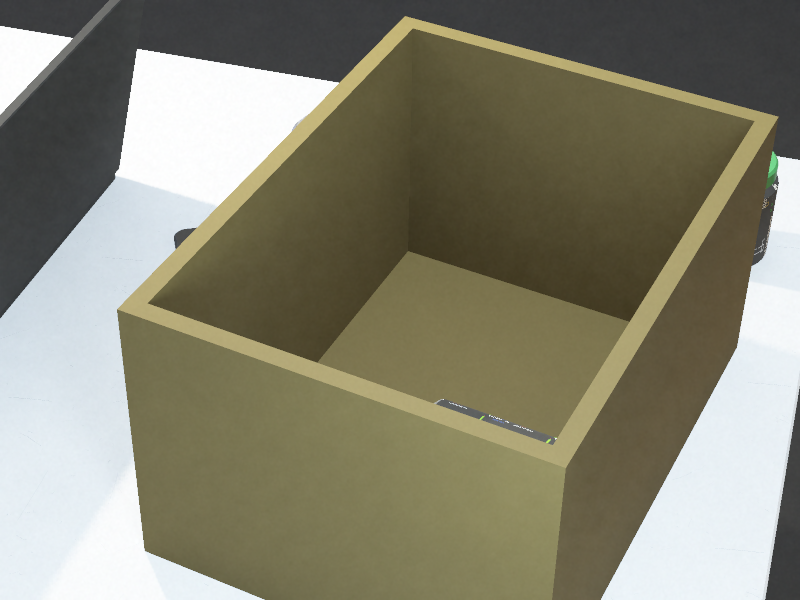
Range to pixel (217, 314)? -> Approximately 1.19 metres.
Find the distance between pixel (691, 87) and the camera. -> Approximately 2.90 metres.
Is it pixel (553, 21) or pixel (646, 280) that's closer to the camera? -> Pixel (646, 280).
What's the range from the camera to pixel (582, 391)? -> Approximately 1.36 metres.
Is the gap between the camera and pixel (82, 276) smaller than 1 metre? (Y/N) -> N.
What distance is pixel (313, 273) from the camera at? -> Approximately 1.32 metres.
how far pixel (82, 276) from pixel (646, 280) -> Approximately 0.46 metres.
